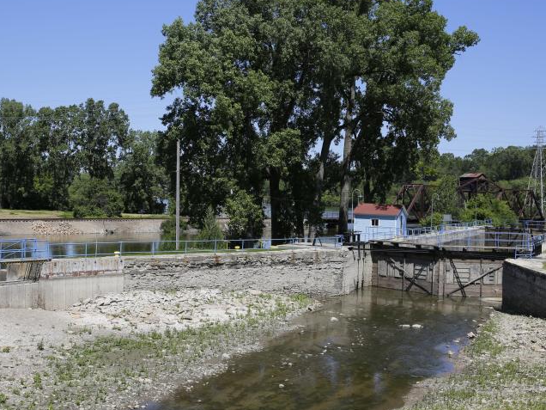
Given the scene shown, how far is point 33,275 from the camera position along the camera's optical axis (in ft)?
77.4

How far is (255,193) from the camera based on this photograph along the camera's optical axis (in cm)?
3864

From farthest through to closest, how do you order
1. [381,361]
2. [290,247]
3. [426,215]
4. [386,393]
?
[426,215] > [290,247] > [381,361] > [386,393]

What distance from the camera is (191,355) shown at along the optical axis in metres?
20.0

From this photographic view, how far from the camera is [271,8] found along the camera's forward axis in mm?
38266

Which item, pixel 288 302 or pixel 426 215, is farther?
pixel 426 215

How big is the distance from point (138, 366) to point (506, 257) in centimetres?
2560

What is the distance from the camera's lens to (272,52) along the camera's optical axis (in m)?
38.3

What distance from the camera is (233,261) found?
31.3m

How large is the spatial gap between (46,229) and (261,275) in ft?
156

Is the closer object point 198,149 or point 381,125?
point 198,149

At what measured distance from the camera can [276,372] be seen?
757 inches

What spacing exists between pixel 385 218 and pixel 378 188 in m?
4.52

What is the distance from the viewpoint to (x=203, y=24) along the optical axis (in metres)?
38.1

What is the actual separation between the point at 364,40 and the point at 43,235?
49514 mm

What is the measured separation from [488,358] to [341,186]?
25.8 metres

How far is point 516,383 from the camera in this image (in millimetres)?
16516

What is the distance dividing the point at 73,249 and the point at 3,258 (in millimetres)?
22580

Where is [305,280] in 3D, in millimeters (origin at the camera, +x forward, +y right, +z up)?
(34318, 1912, -4506)

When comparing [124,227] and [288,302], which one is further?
[124,227]

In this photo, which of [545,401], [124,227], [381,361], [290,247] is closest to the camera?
[545,401]

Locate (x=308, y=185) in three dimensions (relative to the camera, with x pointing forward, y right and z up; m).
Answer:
(42.21, 2.60, 1.45)

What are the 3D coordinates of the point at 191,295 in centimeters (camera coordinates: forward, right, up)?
(2806, -398, -442)
